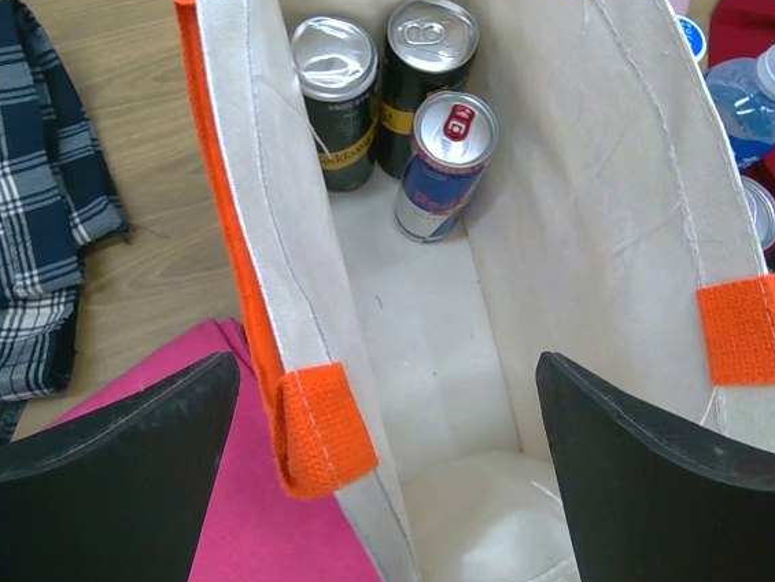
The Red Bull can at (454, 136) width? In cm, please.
roughly 4.3 cm

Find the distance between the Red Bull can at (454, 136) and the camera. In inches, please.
roughly 12.6 in

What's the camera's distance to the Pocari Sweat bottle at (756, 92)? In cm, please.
roughly 29.2 cm

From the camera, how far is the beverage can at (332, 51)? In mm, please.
roughly 306 mm

